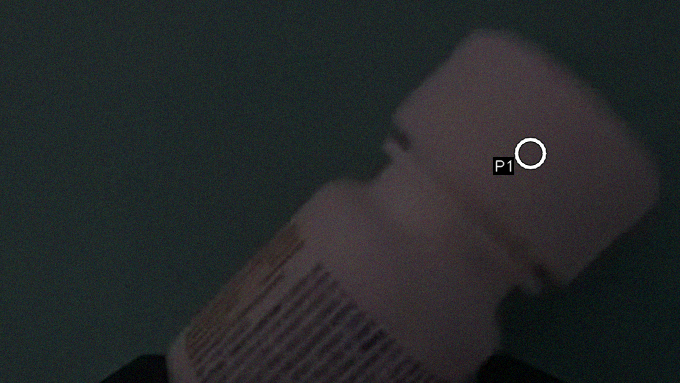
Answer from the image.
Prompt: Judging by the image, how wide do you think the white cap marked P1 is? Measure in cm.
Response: Roughly 2.1 cm

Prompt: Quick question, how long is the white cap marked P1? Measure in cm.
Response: Roughly 3.2 cm

